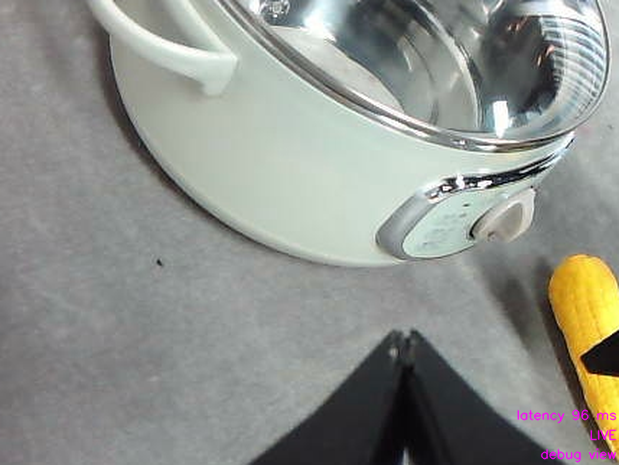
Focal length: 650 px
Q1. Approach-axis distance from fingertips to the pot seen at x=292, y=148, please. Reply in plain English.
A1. It's 15.3 cm.

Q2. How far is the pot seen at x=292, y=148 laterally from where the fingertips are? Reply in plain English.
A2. For the pot seen at x=292, y=148: 4.7 cm to the left.

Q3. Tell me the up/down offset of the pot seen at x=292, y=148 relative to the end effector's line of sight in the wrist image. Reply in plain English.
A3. Moving 0.4 cm up aligns it.

